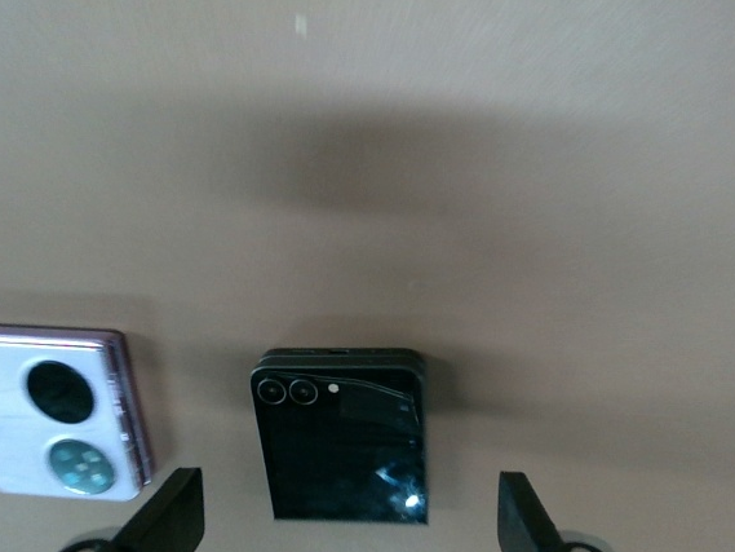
Operator: camera distance: pixel (167, 391) less than pixel (451, 75)?
Robot: no
Operator: Can you estimate how far pixel (451, 75) is from pixel (181, 283)? Report lengths in cm. Number only.
Robot: 13.4
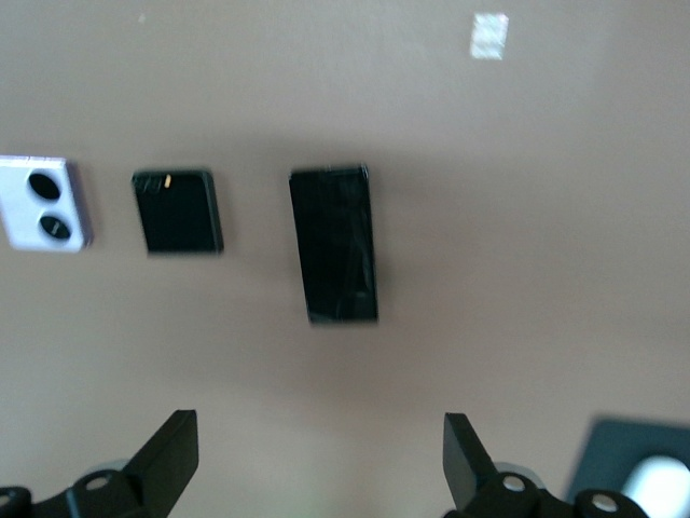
Operator: Can you estimate how far pixel (387, 411) is from pixel (374, 157)? Report lengths in cm. Number only.
Robot: 28.6
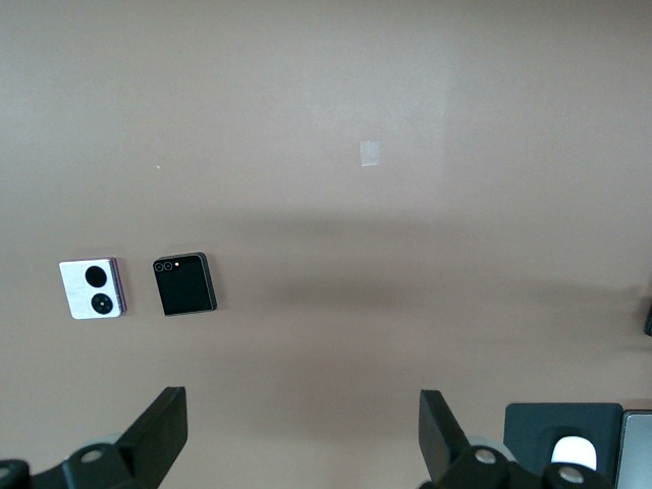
Operator: Can you estimate how far pixel (499, 337) is from pixel (10, 253)? Report lengths in cm. Number only.
Robot: 70.1
